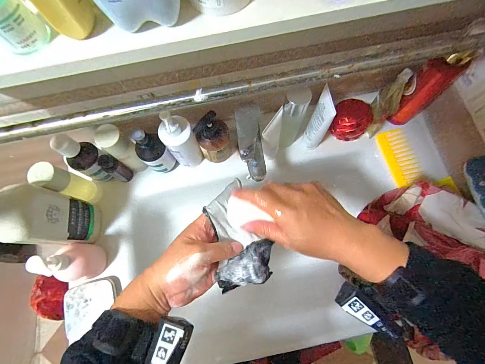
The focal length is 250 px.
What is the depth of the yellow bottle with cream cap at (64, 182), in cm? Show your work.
Edge pixels: (28, 169), (102, 193)
Physical span ≈ 14.3 cm
Span in pixels = √((102 − 28)² + (193 − 169)²) = 78 px
Depth = focal length × physical span / span in pixels = 250 × 14.3 / 78 = 45.8 cm
